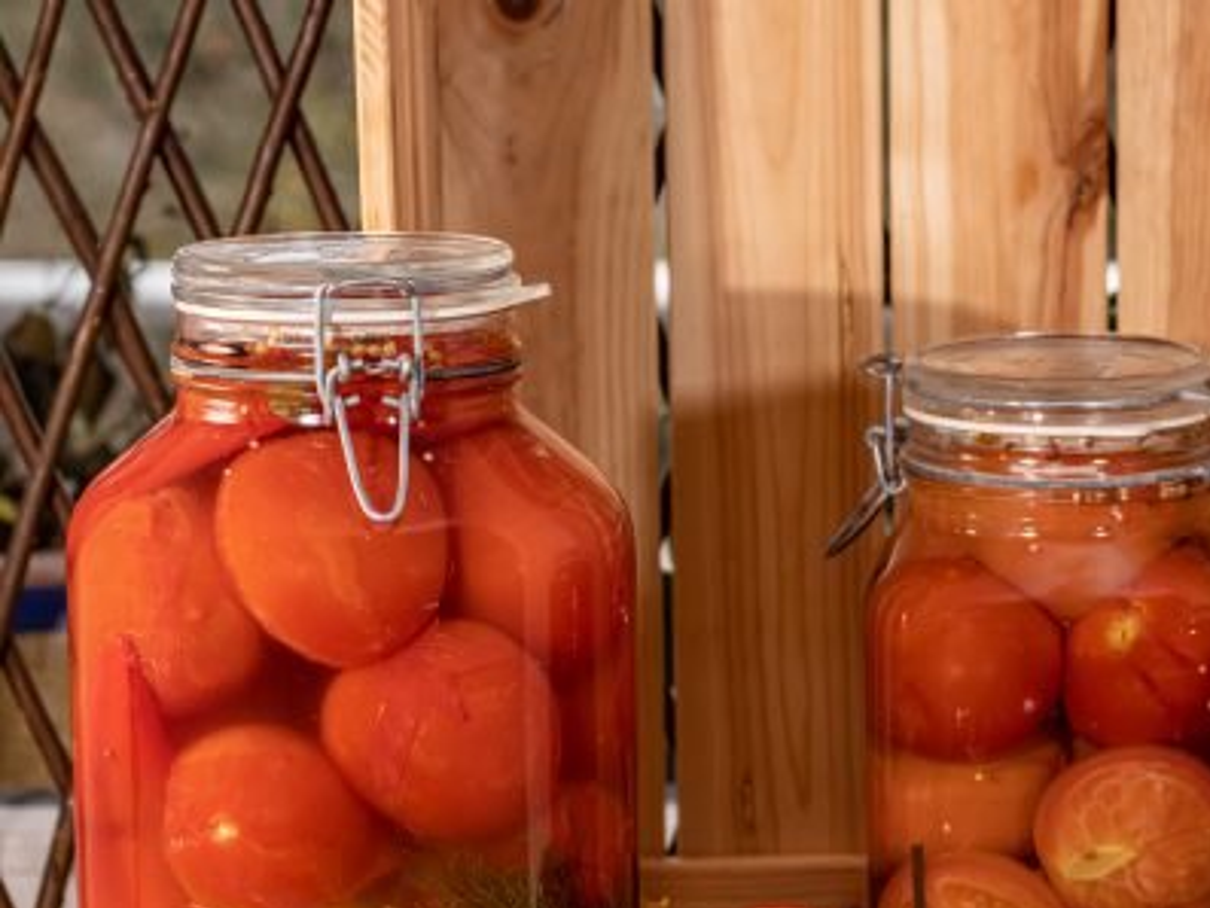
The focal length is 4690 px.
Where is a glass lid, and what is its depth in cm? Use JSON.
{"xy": [348, 275], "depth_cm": 127.1}
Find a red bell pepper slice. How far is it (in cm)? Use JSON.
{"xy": [123, 882], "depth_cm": 128.1}
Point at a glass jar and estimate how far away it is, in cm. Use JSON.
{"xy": [352, 775], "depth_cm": 125.4}
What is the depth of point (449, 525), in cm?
126.2
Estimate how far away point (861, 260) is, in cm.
151.1
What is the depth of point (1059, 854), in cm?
137.3
